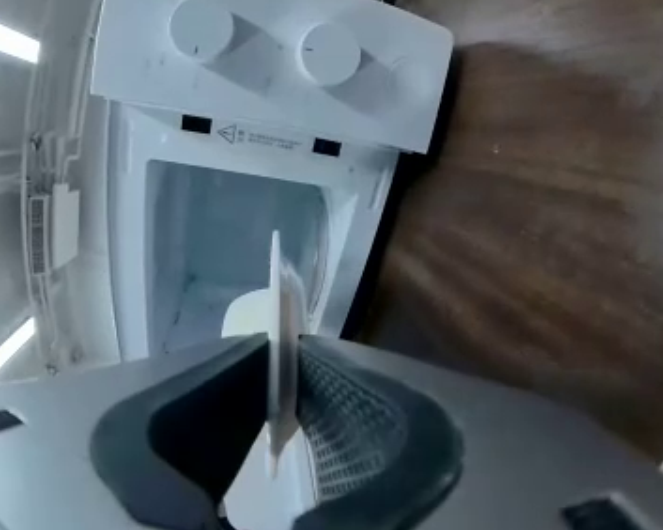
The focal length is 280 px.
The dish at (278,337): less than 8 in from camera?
yes

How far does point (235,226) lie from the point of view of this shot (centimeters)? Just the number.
51.0

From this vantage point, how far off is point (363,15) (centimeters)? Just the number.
13.7

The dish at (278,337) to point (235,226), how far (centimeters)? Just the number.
44.1

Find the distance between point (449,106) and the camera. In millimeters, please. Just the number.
193

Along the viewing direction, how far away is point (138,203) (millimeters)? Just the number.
194

